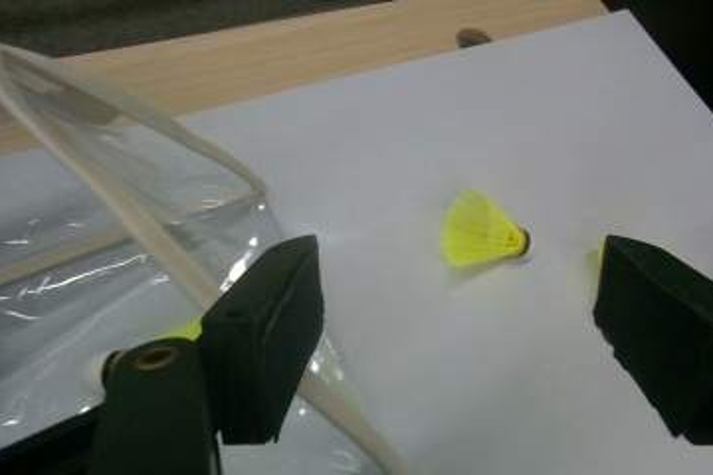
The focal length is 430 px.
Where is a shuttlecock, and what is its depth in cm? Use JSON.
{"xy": [482, 236], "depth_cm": 33.6}
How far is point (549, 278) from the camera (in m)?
0.391
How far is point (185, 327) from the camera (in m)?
0.287
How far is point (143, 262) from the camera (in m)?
0.301
